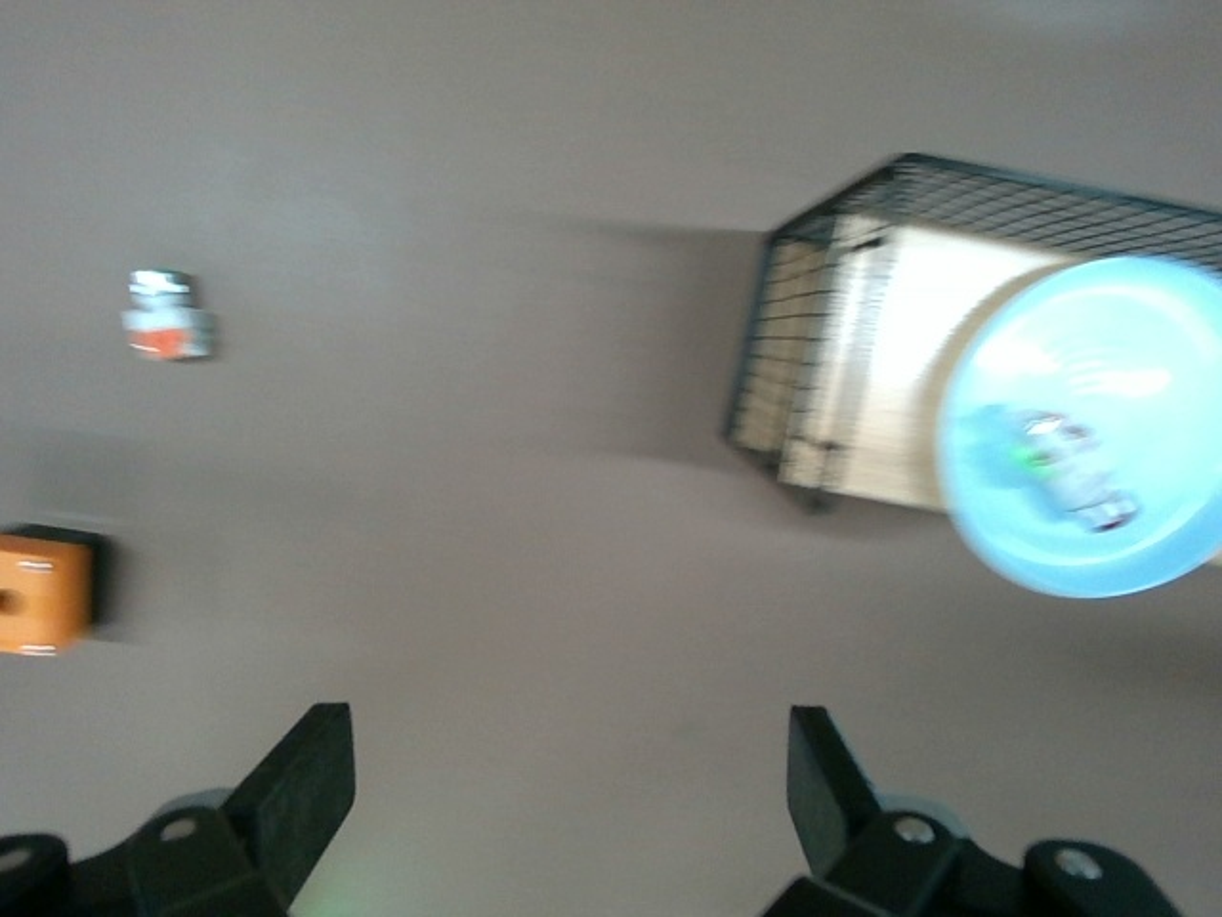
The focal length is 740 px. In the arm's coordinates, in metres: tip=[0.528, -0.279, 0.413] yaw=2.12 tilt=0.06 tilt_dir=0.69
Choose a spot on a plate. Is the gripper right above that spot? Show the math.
Plate: pixel (1146, 363)
Where the gripper would land: (599, 468)
Gap right in the image ≈ 0.306 m
Gap up in the image ≈ 0.077 m
Image right, in the arm's axes = (cos(yaw), sin(yaw)) = (cos(2.12), sin(2.12)) = (-0.522, 0.853)
Image up, in the arm's axes = (-sin(yaw), cos(yaw)) = (-0.853, -0.522)
Move = gap right × image right + gap up × image up = 0.306 × (-0.522, 0.853) + 0.077 × (-0.853, -0.522) = (-0.225, 0.221) m
Target = tip + move = (0.528, -0.279) + (-0.225, 0.221) = (0.303, -0.058) m
Distance to move = √((-0.225)² + 0.221²) = 0.315 m
Lined up (within 0.02 m)? 0.315 ≥ 0.02, so no
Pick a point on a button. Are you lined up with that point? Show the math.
Button: pixel (1068, 472)
Where the gripper would land: (599, 468)
Gap right in the image ≈ 0.248 m
Gap up in the image ≈ 0.022 m
Image right, in the arm's axes = (cos(yaw), sin(yaw)) = (cos(2.12), sin(2.12)) = (-0.522, 0.853)
Image up, in the arm's axes = (-sin(yaw), cos(yaw)) = (-0.853, -0.522)
Move = gap right × image right + gap up × image up = 0.248 × (-0.522, 0.853) + 0.022 × (-0.853, -0.522) = (-0.148, 0.200) m
Target = tip + move = (0.528, -0.279) + (-0.148, 0.200) = (0.380, -0.079) m
Distance to move = √((-0.148)² + 0.200²) = 0.249 m
Lined up (within 0.02 m)? 0.249 ≥ 0.02, so no
